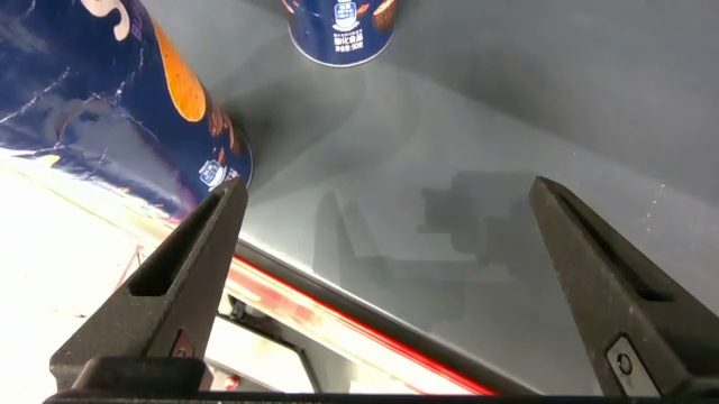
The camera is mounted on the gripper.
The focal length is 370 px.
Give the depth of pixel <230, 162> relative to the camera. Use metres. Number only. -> 0.171
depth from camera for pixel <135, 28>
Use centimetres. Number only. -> 10.0
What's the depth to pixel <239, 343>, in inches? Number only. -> 34.4
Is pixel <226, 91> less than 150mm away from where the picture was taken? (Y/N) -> N
